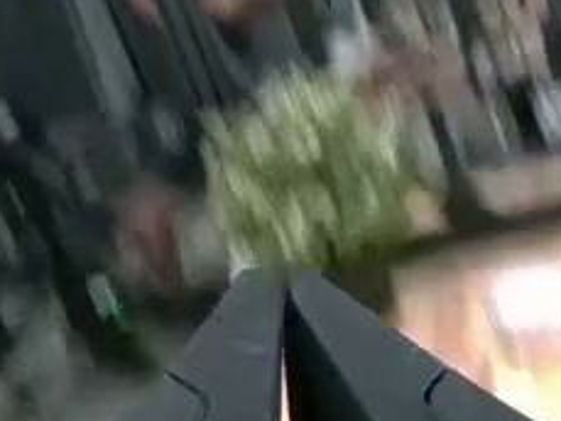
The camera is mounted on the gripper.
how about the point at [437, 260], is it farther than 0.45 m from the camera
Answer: Yes.
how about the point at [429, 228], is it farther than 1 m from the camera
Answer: No.
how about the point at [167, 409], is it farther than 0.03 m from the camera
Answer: Yes.
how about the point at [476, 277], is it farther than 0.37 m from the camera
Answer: Yes.
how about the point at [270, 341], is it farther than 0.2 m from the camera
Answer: No.
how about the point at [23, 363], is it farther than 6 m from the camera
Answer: No.
